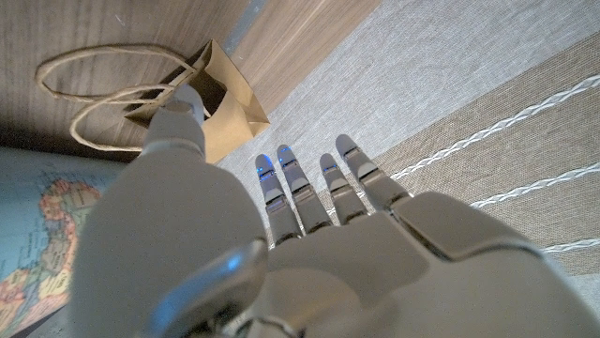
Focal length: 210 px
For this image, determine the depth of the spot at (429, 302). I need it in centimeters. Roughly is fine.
approximately 5 cm
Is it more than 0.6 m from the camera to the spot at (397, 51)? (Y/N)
N
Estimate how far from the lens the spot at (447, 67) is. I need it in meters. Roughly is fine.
approximately 0.34 m
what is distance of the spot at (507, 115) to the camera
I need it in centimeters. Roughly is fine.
approximately 33 cm
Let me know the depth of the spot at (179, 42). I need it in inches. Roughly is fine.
approximately 7 in
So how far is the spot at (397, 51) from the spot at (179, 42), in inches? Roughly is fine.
approximately 14 in
